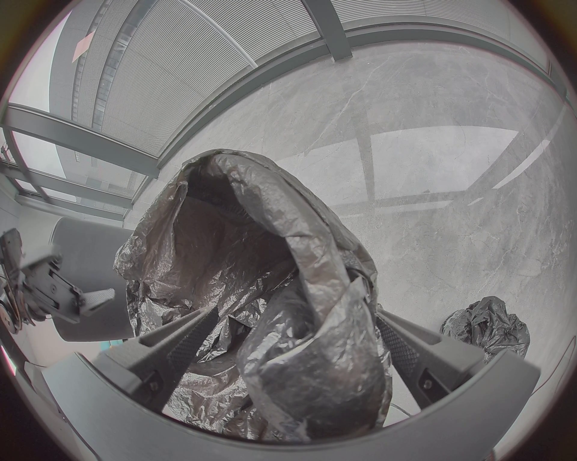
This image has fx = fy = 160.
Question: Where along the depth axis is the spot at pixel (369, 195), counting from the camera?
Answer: 258 mm.

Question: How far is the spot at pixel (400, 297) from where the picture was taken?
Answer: 209 mm.

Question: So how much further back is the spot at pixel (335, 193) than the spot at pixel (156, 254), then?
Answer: Around 201 mm deeper.

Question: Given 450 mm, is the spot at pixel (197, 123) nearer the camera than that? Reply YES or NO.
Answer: NO

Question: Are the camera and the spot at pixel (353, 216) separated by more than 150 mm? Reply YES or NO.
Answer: YES

